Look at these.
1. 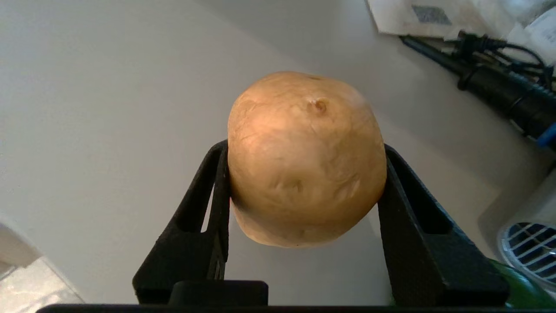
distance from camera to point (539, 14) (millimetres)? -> 309mm
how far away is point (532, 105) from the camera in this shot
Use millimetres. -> 244mm
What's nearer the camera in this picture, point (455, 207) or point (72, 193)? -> point (72, 193)
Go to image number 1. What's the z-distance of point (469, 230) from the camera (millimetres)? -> 212mm
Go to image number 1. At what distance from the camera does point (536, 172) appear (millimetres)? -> 245mm
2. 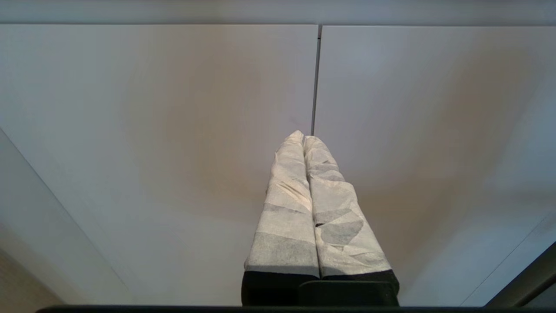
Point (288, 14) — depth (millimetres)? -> 307mm
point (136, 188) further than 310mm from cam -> yes
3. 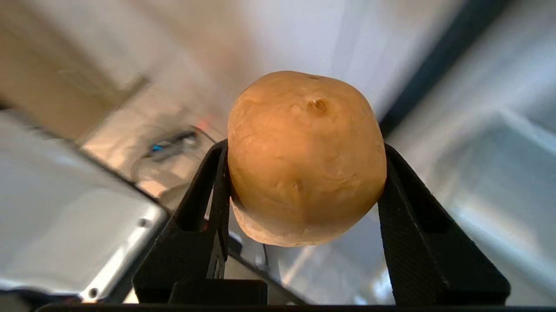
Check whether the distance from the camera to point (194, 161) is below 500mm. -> no
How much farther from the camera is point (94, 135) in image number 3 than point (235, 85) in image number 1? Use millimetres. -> 1107mm
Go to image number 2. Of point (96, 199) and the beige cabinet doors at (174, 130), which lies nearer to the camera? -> the beige cabinet doors at (174, 130)
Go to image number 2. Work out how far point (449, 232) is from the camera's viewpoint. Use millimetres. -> 565mm
